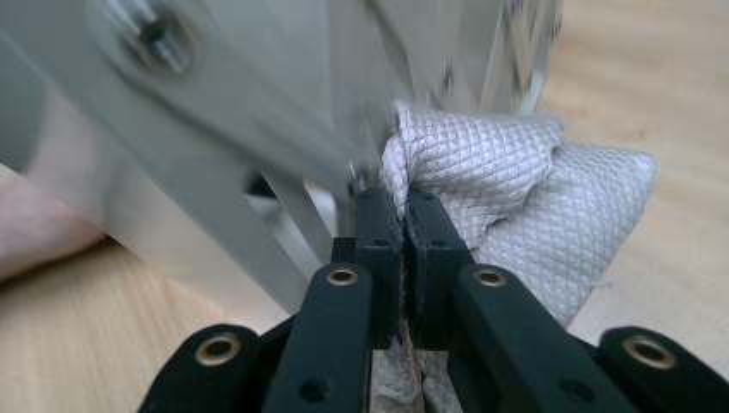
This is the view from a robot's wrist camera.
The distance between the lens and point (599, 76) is 9in.
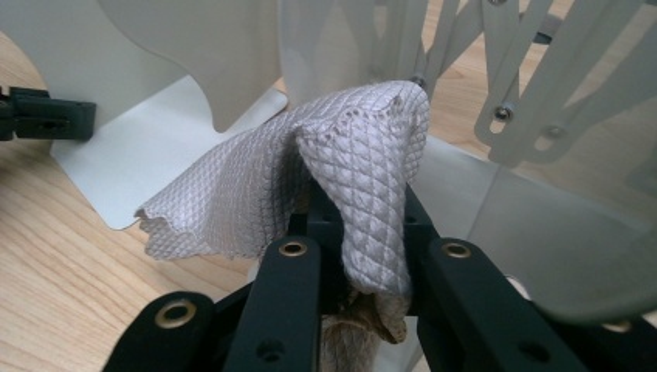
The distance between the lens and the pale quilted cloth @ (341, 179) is 3in.
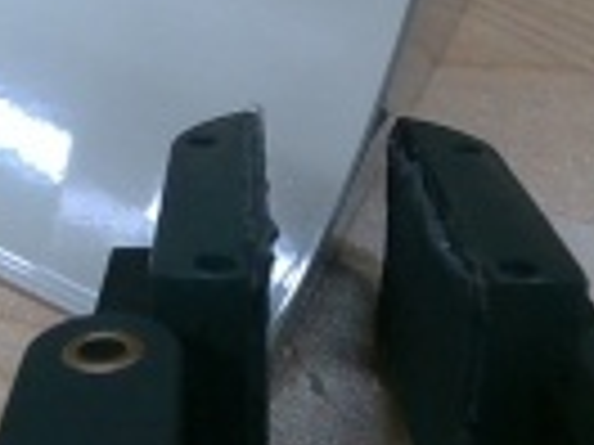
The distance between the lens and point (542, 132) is 5in.
